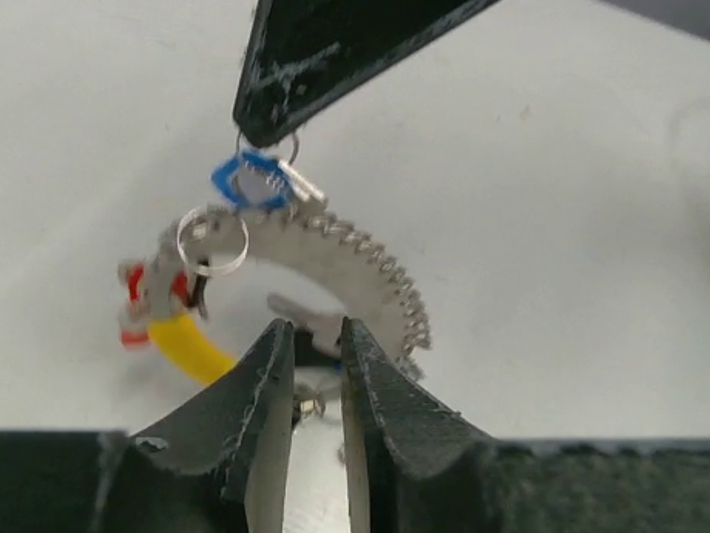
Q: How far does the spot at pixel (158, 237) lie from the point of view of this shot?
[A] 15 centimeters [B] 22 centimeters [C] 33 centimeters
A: C
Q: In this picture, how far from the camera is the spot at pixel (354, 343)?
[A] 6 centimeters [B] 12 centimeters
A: B
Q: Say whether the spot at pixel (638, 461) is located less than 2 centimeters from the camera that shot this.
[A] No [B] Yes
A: A
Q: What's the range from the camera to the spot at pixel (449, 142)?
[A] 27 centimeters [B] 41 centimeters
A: B
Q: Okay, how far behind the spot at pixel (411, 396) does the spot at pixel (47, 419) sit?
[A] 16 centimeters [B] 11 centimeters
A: A
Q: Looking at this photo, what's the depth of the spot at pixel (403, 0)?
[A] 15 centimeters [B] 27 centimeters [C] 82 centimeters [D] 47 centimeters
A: A
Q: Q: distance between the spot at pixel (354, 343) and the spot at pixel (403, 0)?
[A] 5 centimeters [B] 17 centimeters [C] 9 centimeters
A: C
